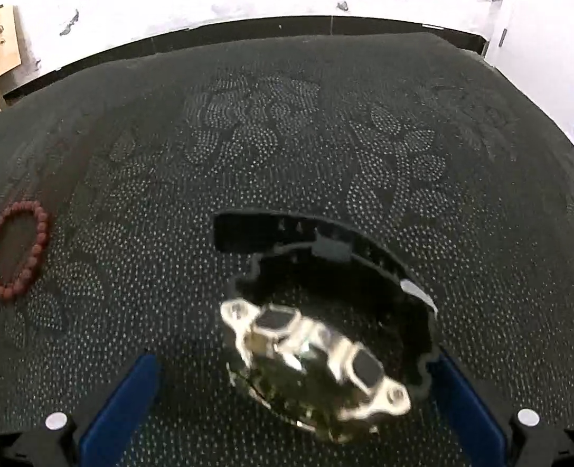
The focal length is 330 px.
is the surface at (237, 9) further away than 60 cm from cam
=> yep
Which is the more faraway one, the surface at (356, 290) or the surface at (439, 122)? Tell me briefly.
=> The surface at (439, 122), by depth.
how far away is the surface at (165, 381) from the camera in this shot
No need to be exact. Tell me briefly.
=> 10 cm.
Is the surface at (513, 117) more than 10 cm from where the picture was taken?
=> yep
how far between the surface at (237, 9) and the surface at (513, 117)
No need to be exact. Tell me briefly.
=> 134 cm
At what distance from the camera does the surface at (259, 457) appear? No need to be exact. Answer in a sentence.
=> I'd estimate 9 cm.
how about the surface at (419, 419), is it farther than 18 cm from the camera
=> nope
